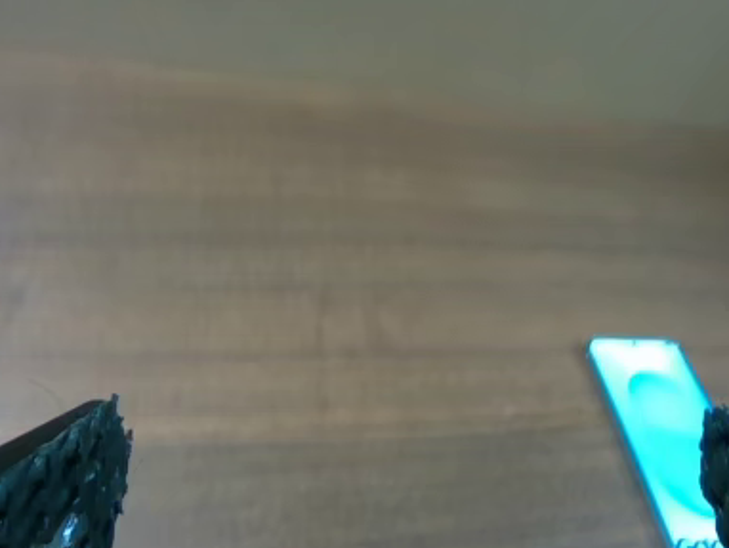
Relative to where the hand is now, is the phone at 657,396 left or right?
right
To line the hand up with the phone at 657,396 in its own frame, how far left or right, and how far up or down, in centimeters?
right by 14.3 cm, then down by 19.4 cm
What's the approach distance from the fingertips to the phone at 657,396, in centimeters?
approximately 22.5 cm
